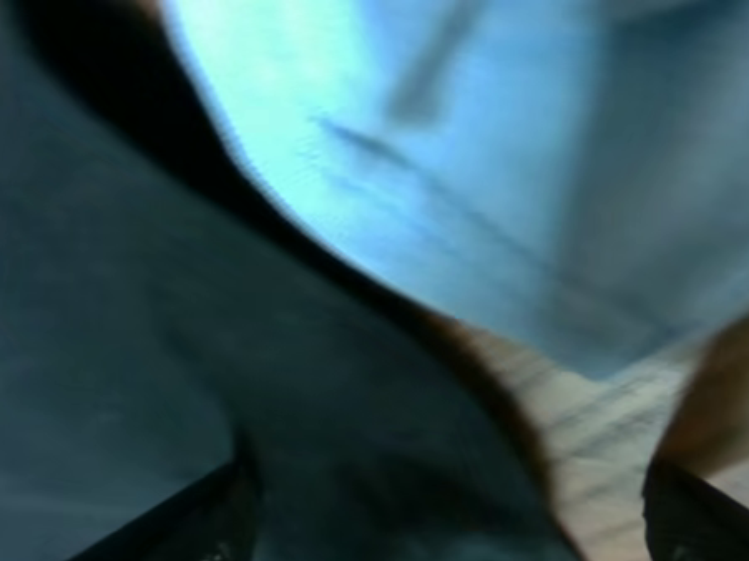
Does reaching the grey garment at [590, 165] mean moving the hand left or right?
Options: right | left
right
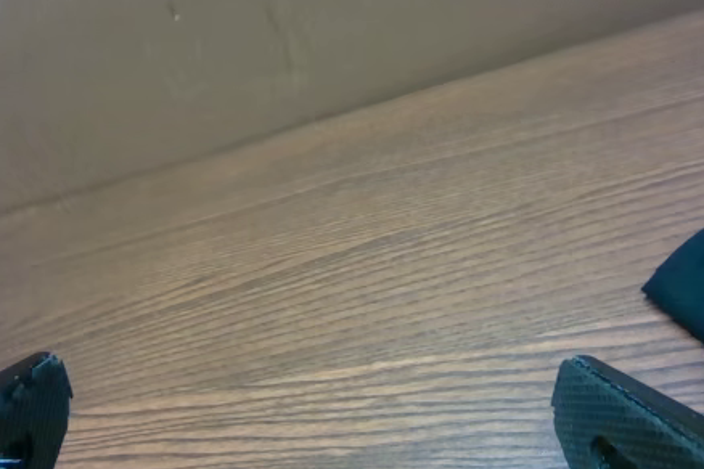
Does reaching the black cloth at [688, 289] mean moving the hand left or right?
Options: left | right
right
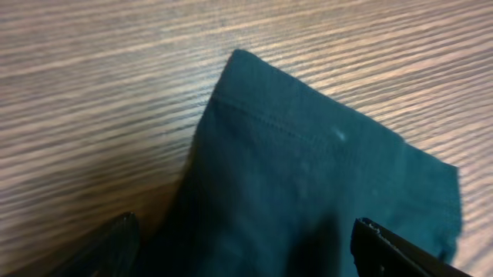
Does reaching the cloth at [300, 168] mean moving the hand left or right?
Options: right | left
right
